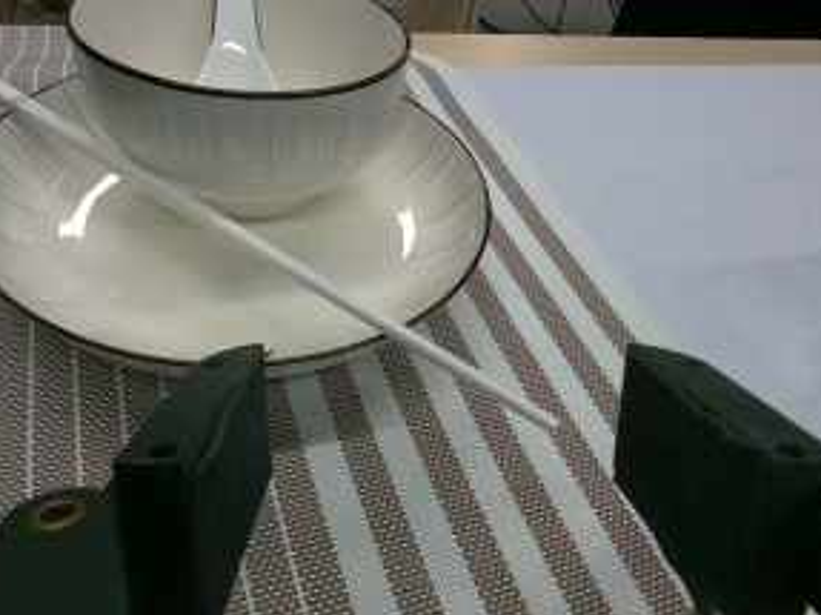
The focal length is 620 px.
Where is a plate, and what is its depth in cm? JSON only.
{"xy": [115, 270], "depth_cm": 22.0}
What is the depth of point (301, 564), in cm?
16.6
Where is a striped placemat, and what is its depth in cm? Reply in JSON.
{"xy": [450, 564], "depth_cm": 17.2}
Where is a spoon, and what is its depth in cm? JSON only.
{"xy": [236, 70], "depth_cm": 24.0}
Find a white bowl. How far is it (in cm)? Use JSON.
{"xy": [261, 150], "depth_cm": 18.9}
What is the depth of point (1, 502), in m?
0.166
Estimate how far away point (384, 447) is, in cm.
19.3
